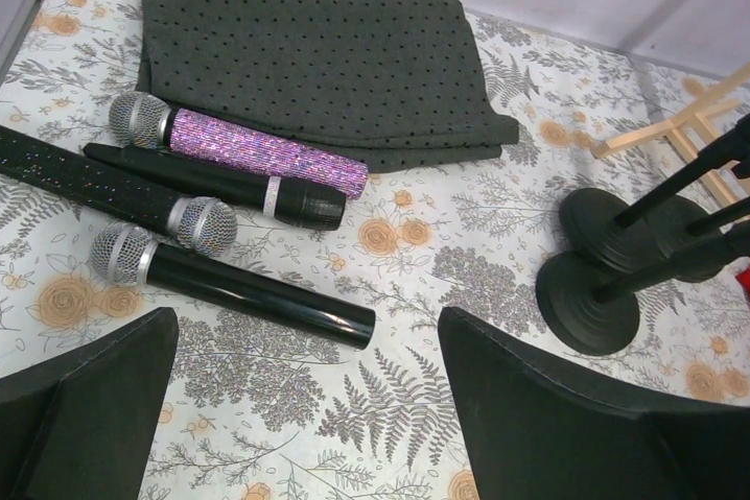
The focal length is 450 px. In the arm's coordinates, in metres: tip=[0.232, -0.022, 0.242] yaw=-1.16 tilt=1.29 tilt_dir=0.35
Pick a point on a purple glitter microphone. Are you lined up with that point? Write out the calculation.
Purple glitter microphone: pixel (259, 152)
Where the gripper would land, going straight down: (254, 392)
Error right in the picture ≈ -0.011 m
Error up in the picture ≈ 0.203 m
Picture right, in the arm's axes = (cos(yaw), sin(yaw)) = (cos(-1.16), sin(-1.16)) = (0.399, -0.917)
Picture up, in the arm's axes = (-sin(yaw), cos(yaw)) = (0.917, 0.399)
Move = error right * picture right + error up * picture up = -0.011 * (0.399, -0.917) + 0.203 * (0.917, 0.399) = (0.182, 0.091) m
Target = tip + move = (0.232, -0.022) + (0.182, 0.091) = (0.414, 0.069) m
Distance to move = sqrt(0.182^2 + 0.091^2) = 0.203 m
Lined up (within 0.02 m)? 0.203 >= 0.02, so no
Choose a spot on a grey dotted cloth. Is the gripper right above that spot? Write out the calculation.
Grey dotted cloth: pixel (323, 62)
Where the gripper would land, going straight down: (254, 392)
Error right in the picture ≈ 0.054 m
Error up in the picture ≈ 0.354 m
Picture right, in the arm's axes = (cos(yaw), sin(yaw)) = (cos(-1.16), sin(-1.16)) = (0.399, -0.917)
Picture up, in the arm's axes = (-sin(yaw), cos(yaw)) = (0.917, 0.399)
Move = error right * picture right + error up * picture up = 0.054 * (0.399, -0.917) + 0.354 * (0.917, 0.399) = (0.346, 0.092) m
Target = tip + move = (0.232, -0.022) + (0.346, 0.092) = (0.578, 0.070) m
Distance to move = sqrt(0.346^2 + 0.092^2) = 0.358 m
Lined up (within 0.02 m)? 0.358 >= 0.02, so no
